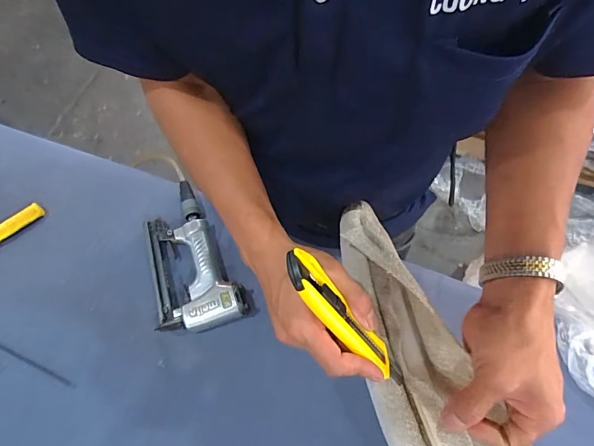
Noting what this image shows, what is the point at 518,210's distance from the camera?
1.024ft

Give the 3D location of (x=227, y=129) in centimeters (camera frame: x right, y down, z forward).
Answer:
(-6.9, -9.2, 36.9)

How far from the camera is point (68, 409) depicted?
49.9cm

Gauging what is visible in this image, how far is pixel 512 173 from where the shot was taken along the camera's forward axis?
32.4 cm

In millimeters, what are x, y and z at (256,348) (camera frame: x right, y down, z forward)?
(-59, 185, 539)

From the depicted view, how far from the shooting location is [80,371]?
52.2 centimetres

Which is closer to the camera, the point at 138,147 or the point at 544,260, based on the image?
the point at 544,260

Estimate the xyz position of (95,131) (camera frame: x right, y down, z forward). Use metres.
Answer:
(-0.873, -0.393, 1.588)

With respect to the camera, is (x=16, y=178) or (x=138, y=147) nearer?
(x=16, y=178)

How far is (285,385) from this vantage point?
20.68 inches

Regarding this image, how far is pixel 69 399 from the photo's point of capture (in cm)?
50.3

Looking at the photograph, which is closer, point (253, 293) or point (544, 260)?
point (544, 260)

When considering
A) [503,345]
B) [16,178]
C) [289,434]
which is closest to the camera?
[503,345]

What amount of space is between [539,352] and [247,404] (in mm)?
377

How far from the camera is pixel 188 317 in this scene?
0.52 metres

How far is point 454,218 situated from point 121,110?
151.0 centimetres

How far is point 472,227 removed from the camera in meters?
1.46

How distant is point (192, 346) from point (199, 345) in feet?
0.04

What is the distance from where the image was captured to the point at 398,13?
8.29 inches

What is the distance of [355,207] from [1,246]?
0.58 meters

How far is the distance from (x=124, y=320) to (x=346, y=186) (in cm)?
40.3

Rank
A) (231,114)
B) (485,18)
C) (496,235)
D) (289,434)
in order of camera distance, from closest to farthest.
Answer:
(485,18), (496,235), (231,114), (289,434)

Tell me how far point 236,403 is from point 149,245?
27.4 cm
